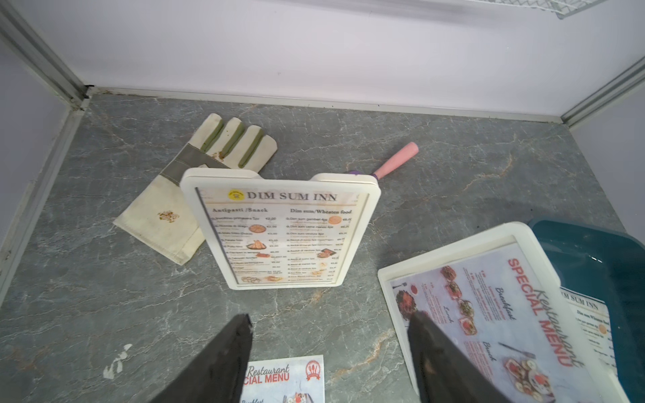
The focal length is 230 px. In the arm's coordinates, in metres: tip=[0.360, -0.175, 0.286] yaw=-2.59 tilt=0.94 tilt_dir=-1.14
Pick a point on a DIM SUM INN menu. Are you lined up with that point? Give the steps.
DIM SUM INN menu: pixel (283, 232)
Spot straight below the gripper: (295, 320)
Gap right in the image ≈ -0.023 m
Gap up in the image ≈ 0.079 m
Image right, in the arm's axes = (cos(yaw), sin(yaw)) = (cos(-2.59), sin(-2.59)) = (-0.852, -0.524)
Image up, in the arm's axes = (-sin(yaw), cos(yaw)) = (0.524, -0.852)
Move = gap right × image right + gap up × image up = -0.023 × (-0.852, -0.524) + 0.079 × (0.524, -0.852) = (0.061, -0.055) m
Goal = tip + move = (0.360, -0.175) + (0.061, -0.055) = (0.421, -0.230) m
Length of the move = √(0.061² + (-0.055)²) = 0.082 m
Lined up (within 0.02 m)? 0.082 ≥ 0.02, so no
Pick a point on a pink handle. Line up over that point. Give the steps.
Pink handle: pixel (408, 151)
Spot straight below the gripper: (295, 320)
Gap right in the image ≈ 0.205 m
Gap up in the image ≈ 0.279 m
Image right, in the arm's axes = (cos(yaw), sin(yaw)) = (cos(-2.59), sin(-2.59)) = (-0.852, -0.524)
Image up, in the arm's axes = (-sin(yaw), cos(yaw)) = (0.524, -0.852)
Move = gap right × image right + gap up × image up = 0.205 × (-0.852, -0.524) + 0.279 × (0.524, -0.852) = (-0.028, -0.345) m
Goal = tip + move = (0.360, -0.175) + (-0.028, -0.345) = (0.332, -0.520) m
Length of the move = √((-0.028)² + (-0.345)²) = 0.346 m
Lined up already (within 0.02 m)? 0.346 ≥ 0.02, so no
